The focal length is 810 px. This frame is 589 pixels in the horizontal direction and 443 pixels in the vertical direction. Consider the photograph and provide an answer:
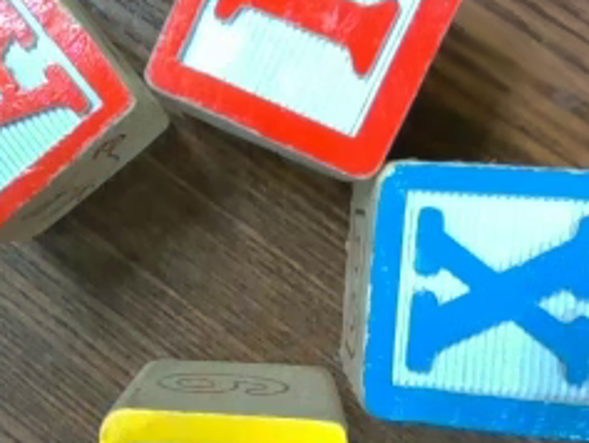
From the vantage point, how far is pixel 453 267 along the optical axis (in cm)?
9.6

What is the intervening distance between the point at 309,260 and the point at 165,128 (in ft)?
0.098

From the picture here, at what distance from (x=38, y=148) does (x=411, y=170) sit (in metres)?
0.044

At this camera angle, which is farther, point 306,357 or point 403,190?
point 306,357

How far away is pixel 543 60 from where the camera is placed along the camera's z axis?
0.126m

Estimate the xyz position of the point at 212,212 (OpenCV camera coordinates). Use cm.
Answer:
(-1.3, -0.1, 12.6)

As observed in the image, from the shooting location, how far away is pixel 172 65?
95 mm

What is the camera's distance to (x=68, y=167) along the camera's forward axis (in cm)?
9.6

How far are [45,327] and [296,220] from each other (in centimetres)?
4.4

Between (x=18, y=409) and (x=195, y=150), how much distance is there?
0.051 m

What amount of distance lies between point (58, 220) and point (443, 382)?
0.064 meters

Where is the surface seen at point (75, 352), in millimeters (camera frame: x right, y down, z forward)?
(-35, 21, 127)

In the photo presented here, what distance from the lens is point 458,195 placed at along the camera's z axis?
3.79 inches

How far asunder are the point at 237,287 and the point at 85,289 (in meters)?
0.024

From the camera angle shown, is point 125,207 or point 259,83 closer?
point 259,83

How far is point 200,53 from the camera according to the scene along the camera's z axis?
95mm

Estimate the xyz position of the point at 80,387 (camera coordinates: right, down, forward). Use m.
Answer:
(-0.035, 0.027, 0.127)

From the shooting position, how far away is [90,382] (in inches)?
5.01

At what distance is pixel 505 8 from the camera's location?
0.126 metres

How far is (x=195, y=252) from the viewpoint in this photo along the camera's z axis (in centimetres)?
12.6
